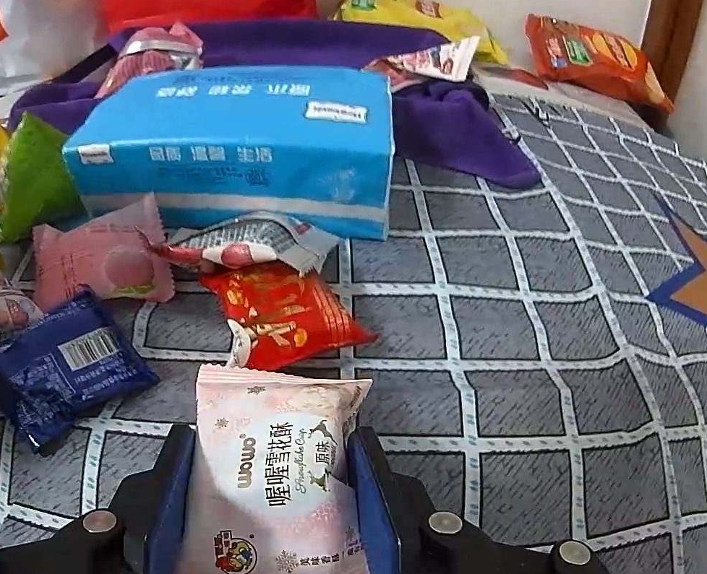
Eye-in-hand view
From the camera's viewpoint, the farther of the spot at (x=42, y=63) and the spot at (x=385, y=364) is the spot at (x=42, y=63).
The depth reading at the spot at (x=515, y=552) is 73 mm.
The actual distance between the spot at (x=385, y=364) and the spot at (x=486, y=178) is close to 149 mm.
